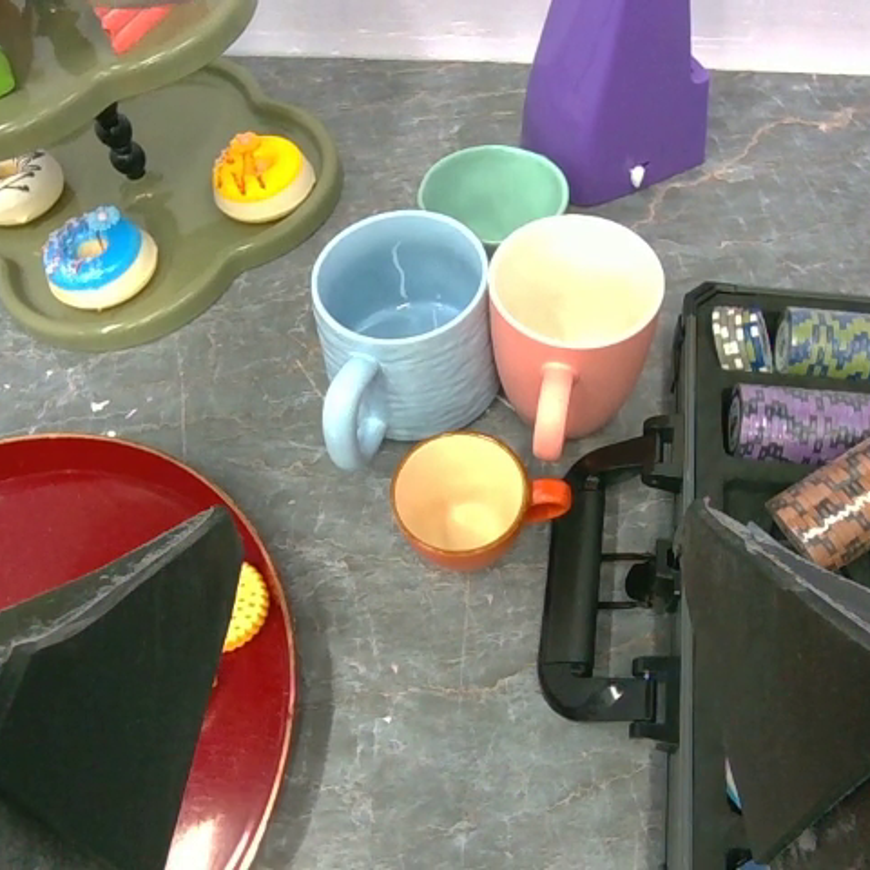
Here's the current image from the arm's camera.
Should I advise someone starting from the blue mug seen at (x=397, y=281) to search to the right in the image for the pink mug seen at (x=579, y=281)? Return JSON.
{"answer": "yes"}
Of the pink mug seen at (x=579, y=281) and the blue mug seen at (x=397, y=281), how many sit further left in the photo than the blue mug seen at (x=397, y=281): none or one? Return JSON.
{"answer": "none"}
If objects in the photo were listed from top to bottom, which of the orange cup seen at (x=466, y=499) or the blue mug seen at (x=397, y=281) would come later? Return JSON.
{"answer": "the orange cup"}
